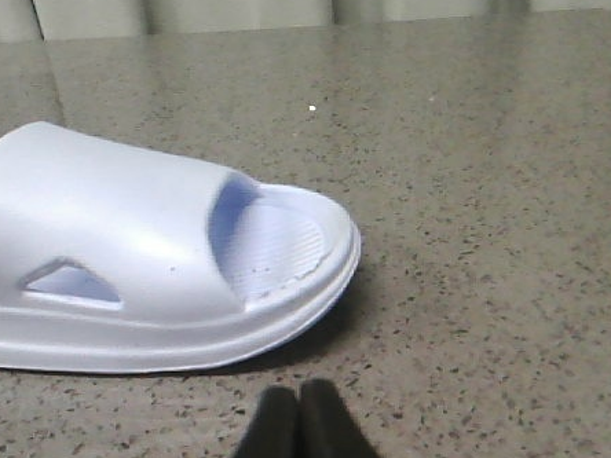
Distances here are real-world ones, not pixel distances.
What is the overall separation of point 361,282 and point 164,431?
9.3 centimetres

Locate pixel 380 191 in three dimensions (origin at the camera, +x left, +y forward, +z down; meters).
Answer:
(-0.035, 0.316, -0.017)

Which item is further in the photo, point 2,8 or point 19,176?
point 2,8

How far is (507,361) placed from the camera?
0.687 ft

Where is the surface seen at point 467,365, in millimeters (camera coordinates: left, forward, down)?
(-50, 209, 42)

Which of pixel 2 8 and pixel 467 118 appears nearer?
pixel 467 118

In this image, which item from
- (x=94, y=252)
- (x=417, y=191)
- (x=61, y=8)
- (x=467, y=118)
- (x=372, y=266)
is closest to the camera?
(x=94, y=252)

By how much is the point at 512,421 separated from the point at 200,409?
0.297 feet

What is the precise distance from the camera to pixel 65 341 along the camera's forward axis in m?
0.214

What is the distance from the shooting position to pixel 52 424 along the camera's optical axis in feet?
0.654

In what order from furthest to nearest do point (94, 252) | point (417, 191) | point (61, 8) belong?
point (61, 8)
point (417, 191)
point (94, 252)

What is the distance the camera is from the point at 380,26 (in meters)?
0.579

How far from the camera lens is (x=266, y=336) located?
0.675 feet

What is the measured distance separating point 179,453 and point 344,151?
8.25 inches

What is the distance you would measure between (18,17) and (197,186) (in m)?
0.474

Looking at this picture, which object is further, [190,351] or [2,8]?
[2,8]

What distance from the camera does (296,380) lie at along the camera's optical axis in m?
0.208

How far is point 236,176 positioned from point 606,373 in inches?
5.65

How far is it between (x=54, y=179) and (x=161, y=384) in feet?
0.242

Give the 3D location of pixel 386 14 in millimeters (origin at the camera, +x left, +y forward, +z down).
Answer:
(-70, 598, -187)

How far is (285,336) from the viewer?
206 millimetres

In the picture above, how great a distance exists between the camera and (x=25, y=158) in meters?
0.221

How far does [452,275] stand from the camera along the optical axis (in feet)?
0.827
